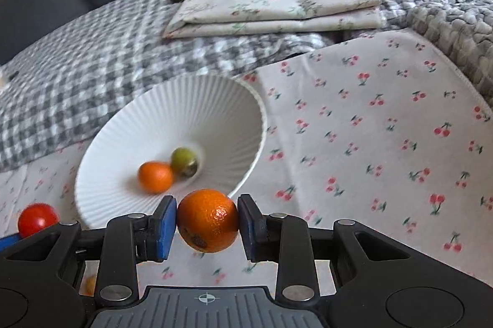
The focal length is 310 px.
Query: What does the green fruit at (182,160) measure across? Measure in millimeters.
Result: 27 millimeters
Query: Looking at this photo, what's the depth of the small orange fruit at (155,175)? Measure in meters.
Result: 0.297 meters
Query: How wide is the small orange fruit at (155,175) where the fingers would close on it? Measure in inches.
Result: 1.4 inches
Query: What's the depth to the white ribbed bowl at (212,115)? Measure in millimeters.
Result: 344 millimeters
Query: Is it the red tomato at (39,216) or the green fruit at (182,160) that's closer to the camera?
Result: The red tomato
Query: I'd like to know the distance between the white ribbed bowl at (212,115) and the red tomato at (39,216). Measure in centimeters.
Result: 21.1 centimeters
